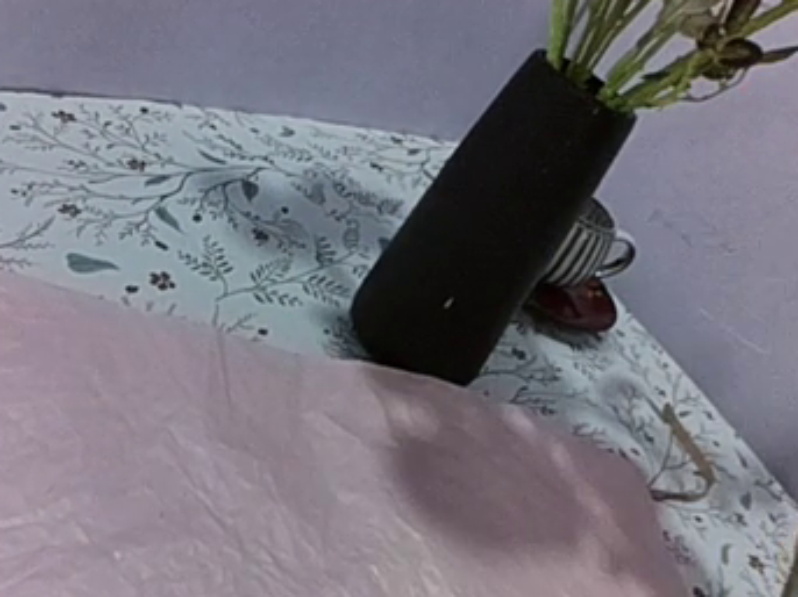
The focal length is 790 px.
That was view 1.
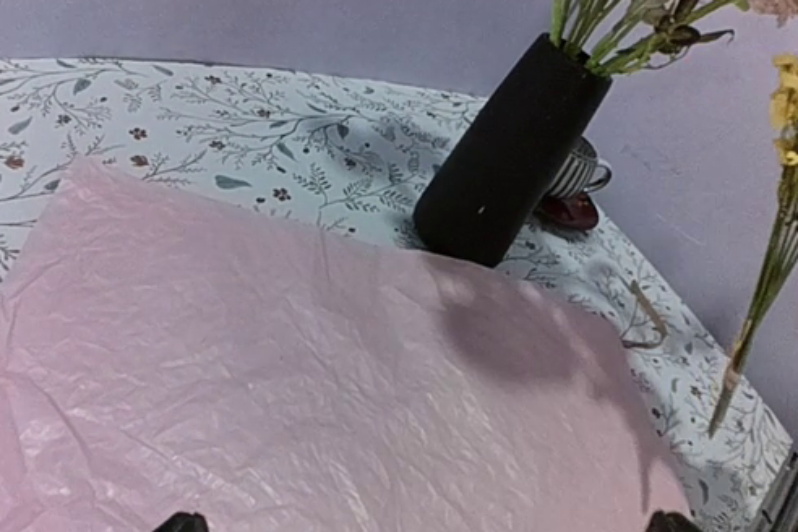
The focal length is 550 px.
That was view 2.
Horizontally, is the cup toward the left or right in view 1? right
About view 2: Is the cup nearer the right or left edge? right
